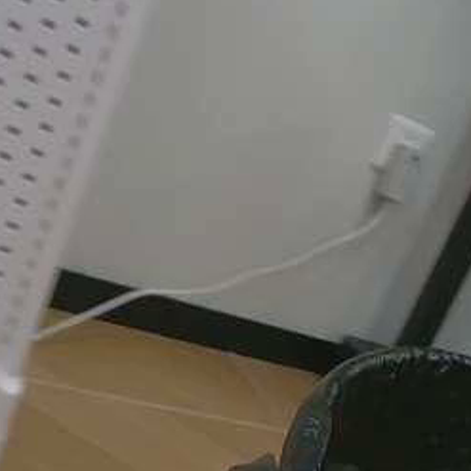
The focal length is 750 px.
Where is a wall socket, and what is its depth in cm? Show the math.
Position in the image: (397, 163)
Endpoints: (384, 200), (413, 121)
Size in the image = sqrt((413 - 384)^2 + (200 - 121)^2) = 84 px
Real size: about 12.9 cm
Depth = focal length * real size / size in the image = 750 * 12.9 / 84 = 115.2 cm
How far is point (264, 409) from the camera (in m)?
1.042
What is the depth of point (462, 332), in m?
1.364
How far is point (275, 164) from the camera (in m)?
1.104
